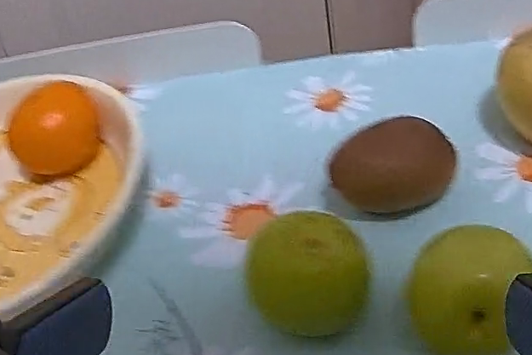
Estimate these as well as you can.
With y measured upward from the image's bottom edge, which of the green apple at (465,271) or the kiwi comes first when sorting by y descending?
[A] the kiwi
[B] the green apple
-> [A] the kiwi
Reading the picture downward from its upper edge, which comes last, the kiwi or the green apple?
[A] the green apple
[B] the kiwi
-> [A] the green apple
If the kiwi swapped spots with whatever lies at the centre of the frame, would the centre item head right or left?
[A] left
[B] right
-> [B] right
